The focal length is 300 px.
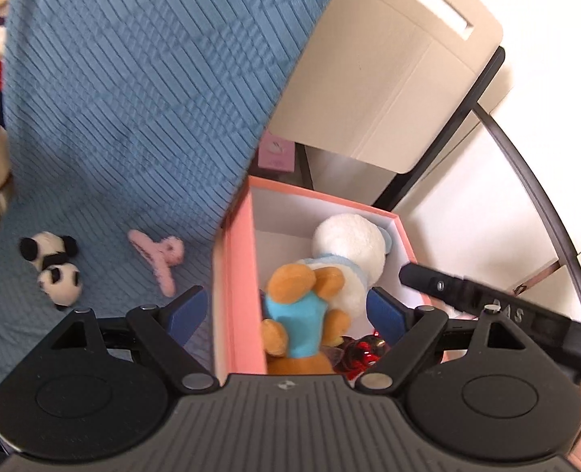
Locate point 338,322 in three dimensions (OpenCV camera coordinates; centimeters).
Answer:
(6.1, 11.2, 38.3)

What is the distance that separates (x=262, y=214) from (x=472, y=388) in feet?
1.56

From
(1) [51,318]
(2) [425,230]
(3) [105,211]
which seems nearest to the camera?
(1) [51,318]

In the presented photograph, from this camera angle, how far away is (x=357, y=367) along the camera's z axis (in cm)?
40.1

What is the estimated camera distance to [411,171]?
0.57 metres

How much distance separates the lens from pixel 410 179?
1.885 ft

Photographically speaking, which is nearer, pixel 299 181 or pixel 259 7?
pixel 259 7

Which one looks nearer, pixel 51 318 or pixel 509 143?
pixel 51 318

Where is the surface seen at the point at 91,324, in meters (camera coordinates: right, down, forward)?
(-0.062, 0.029, 0.080)

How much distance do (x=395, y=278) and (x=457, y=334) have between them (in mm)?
486

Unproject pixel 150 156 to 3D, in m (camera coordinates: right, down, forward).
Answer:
(-0.182, -0.102, 0.362)

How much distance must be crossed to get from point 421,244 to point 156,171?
0.57 m

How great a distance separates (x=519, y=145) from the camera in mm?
470

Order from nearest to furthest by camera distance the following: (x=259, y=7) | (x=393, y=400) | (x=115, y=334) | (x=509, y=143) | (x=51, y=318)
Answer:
(x=393, y=400) → (x=115, y=334) → (x=259, y=7) → (x=51, y=318) → (x=509, y=143)

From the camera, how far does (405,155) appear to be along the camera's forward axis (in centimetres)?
53.4

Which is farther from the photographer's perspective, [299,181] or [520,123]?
[299,181]

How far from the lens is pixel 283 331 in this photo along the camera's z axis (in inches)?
12.49

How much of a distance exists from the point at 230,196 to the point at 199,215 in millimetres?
59

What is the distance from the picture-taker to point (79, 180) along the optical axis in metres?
0.36

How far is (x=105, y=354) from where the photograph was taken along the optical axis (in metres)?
0.07

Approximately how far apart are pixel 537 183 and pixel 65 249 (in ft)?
2.59

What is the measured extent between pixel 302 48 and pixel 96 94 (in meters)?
0.24

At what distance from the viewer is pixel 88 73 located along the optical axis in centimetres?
25.7
